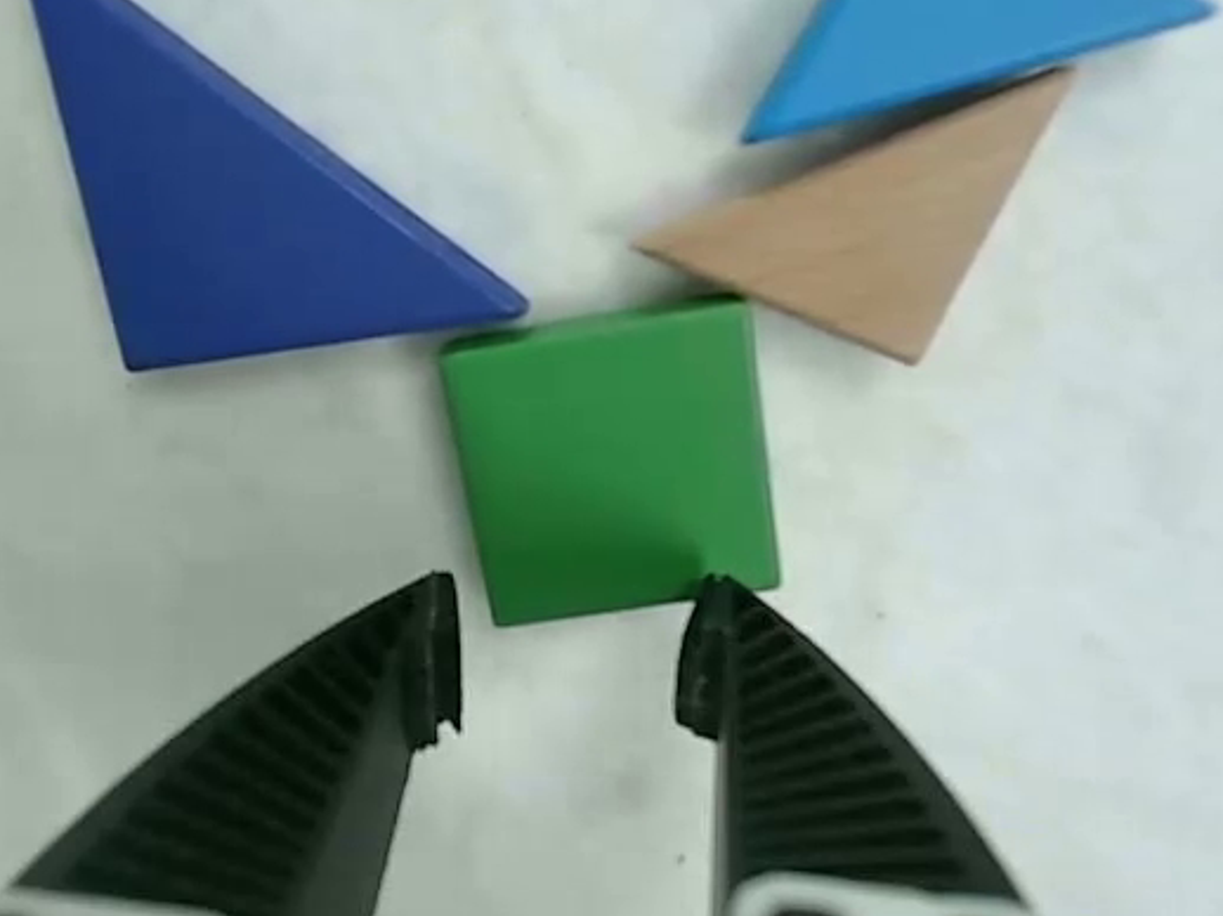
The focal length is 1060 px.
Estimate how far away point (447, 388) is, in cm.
12.0
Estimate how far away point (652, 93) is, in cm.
11.8
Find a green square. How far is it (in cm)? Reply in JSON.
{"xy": [610, 430], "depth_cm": 12.1}
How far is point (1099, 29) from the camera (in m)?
0.10
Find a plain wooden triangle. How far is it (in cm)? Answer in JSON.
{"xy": [860, 246], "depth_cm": 11.3}
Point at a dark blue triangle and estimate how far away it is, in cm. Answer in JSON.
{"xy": [242, 241], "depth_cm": 11.8}
